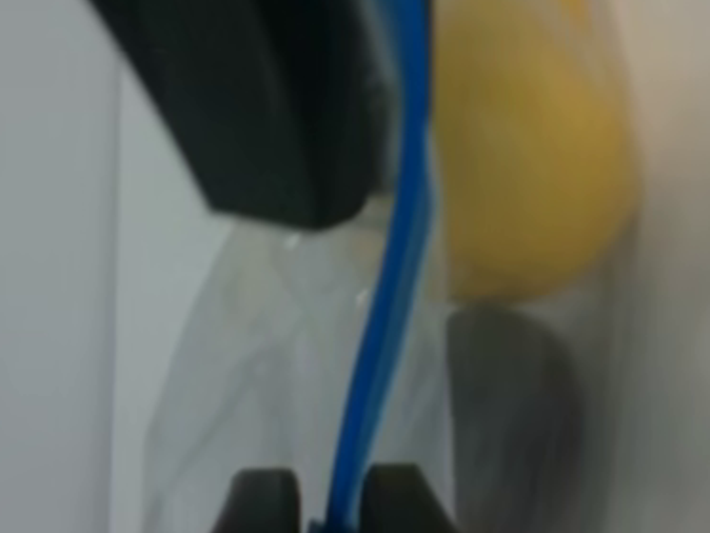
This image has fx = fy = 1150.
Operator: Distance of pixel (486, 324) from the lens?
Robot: Pixel (486, 324) sits about 31.7 cm away.
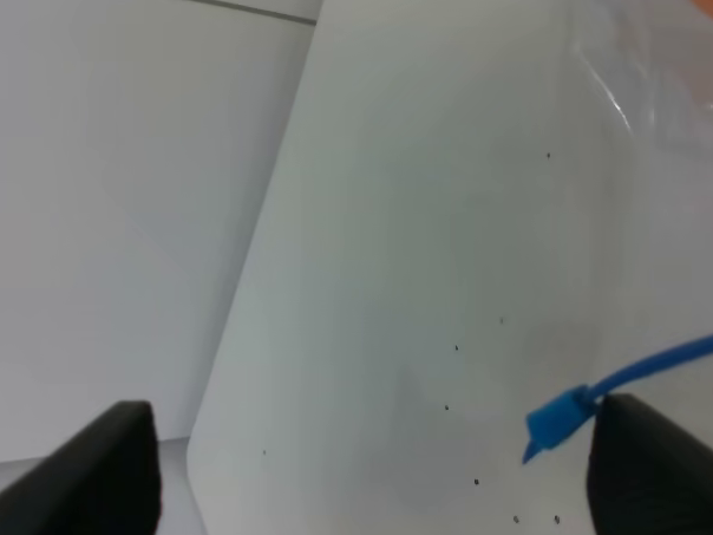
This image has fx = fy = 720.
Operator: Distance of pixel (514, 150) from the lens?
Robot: Pixel (514, 150) sits about 32.5 cm away.
